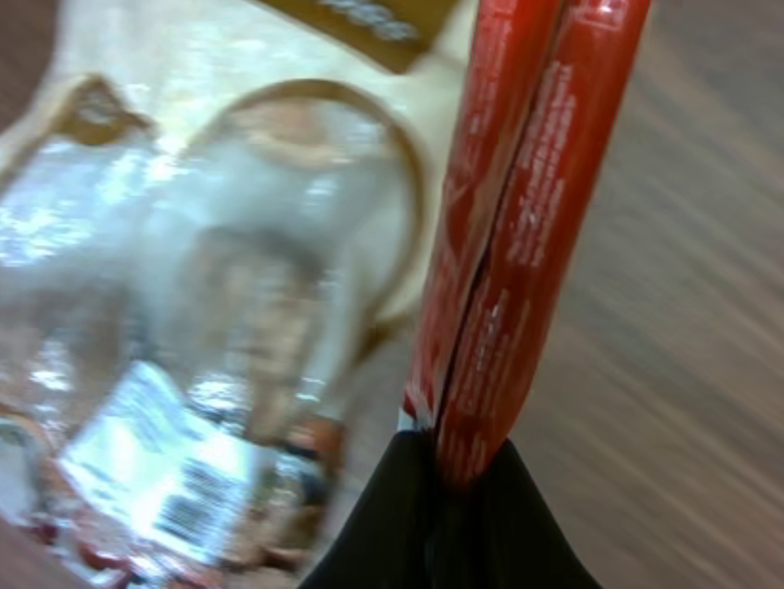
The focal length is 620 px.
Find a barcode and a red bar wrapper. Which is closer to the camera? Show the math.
Barcode: at (196, 505), depth ≈ 16.4 cm
Red bar wrapper: at (470, 380), depth ≈ 7.9 cm
Comparison: 7.9 < 16.4
Closer to the camera: red bar wrapper
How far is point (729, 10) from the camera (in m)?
0.175
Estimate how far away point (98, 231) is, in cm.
16.5
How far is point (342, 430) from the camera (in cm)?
18.6
